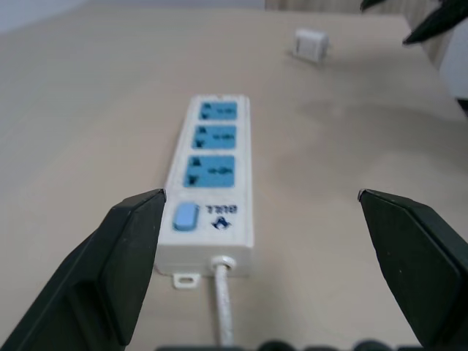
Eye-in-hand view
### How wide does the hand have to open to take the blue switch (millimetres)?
Roughly 13 mm.

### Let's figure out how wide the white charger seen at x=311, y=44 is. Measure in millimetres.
46 mm, roughly.

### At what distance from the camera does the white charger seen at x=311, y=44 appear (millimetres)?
Somewhere near 393 mm.

